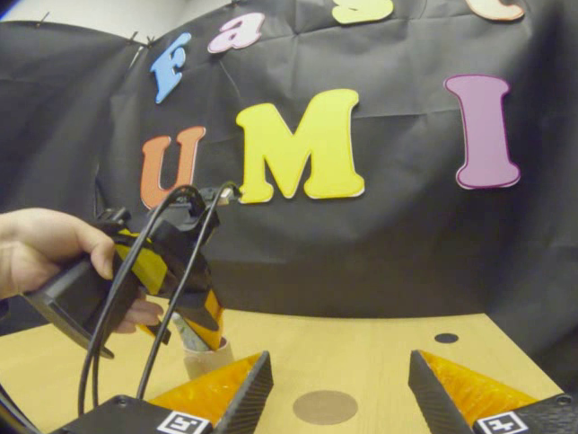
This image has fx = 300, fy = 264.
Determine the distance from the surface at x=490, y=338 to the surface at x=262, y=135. 82.4 centimetres
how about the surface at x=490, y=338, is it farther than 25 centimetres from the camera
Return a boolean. true
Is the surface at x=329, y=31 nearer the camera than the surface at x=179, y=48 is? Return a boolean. true
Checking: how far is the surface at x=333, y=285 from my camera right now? 72.8 centimetres
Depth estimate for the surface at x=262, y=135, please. 79.5 centimetres
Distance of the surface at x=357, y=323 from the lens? 68.1 centimetres
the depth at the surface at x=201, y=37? 96.2 centimetres
